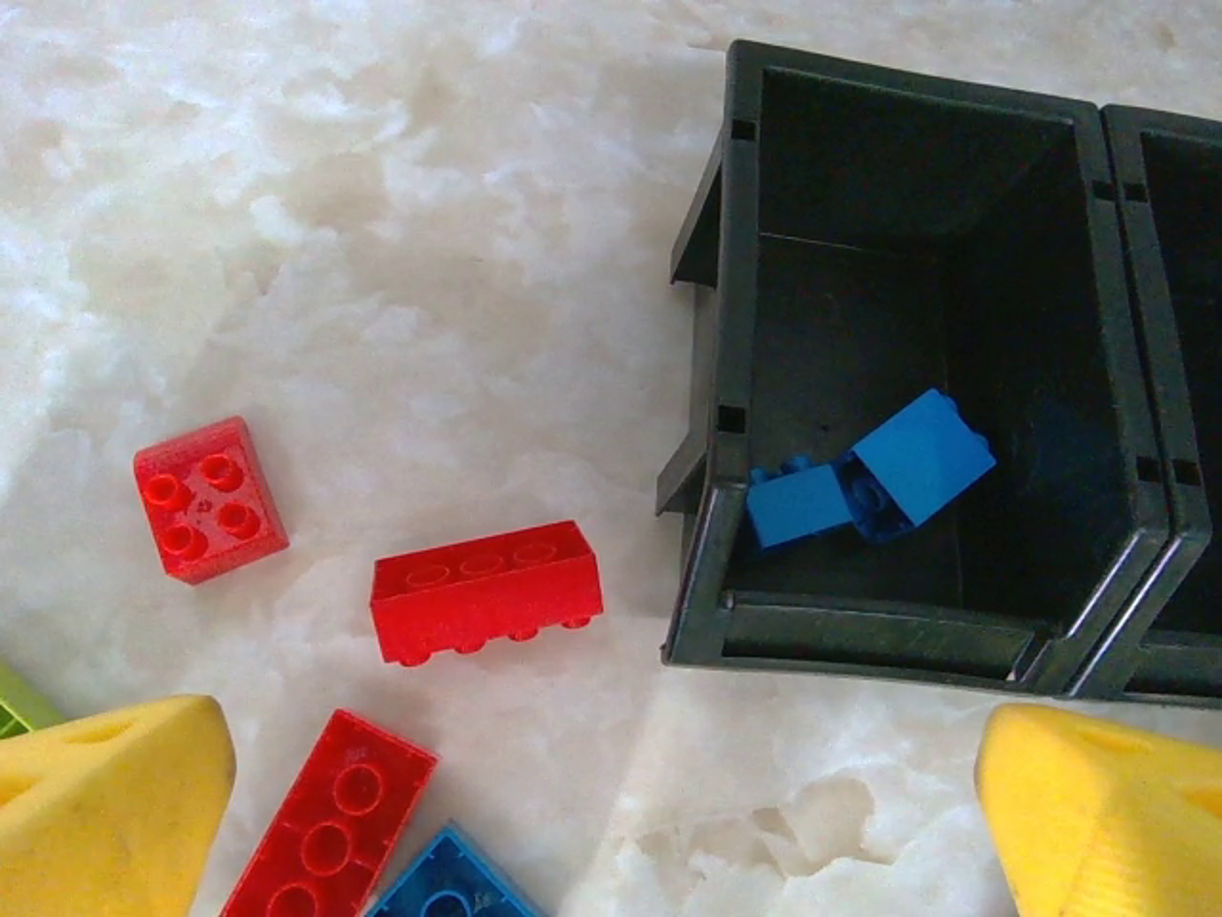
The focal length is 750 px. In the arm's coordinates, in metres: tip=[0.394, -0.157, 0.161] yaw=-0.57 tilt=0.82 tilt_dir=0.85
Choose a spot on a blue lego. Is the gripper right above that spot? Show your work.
Blue lego: at (923, 457)
Spot straight below the gripper: (525, 740)
Error right in the image ≈ 0.119 m
Error up in the image ≈ 0.085 m
Image right, in the arm's axes = (cos(yaw), sin(yaw)) = (cos(-0.57), sin(-0.57)) = (0.842, -0.540)
Image up, in the arm's axes = (-sin(yaw), cos(yaw)) = (0.540, 0.842)
Move = error right × image right + error up × image up = 0.119 × (0.842, -0.540) + 0.085 × (0.540, 0.842) = (0.146, 0.007) m
Target = tip + move = (0.394, -0.157) + (0.146, 0.007) = (0.540, -0.150) m
Length of the move = √(0.146² + 0.007²) = 0.146 m
Lined up (within 0.02 m)? 0.146 ≥ 0.02, so no
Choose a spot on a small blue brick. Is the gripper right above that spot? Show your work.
Small blue brick: at (795, 505)
Spot straight below the gripper: (525, 740)
Error right in the image ≈ 0.076 m
Error up in the image ≈ 0.068 m
Image right, in the arm's axes = (cos(yaw), sin(yaw)) = (cos(-0.57), sin(-0.57)) = (0.842, -0.540)
Image up, in the arm's axes = (-sin(yaw), cos(yaw)) = (0.540, 0.842)
Move = error right × image right + error up × image up = 0.076 × (0.842, -0.540) + 0.068 × (0.540, 0.842) = (0.101, 0.016) m
Target = tip + move = (0.394, -0.157) + (0.101, 0.016) = (0.495, -0.141) m
Length of the move = √(0.101² + 0.016²) = 0.102 m
Lined up (within 0.02 m)? 0.102 ≥ 0.02, so no
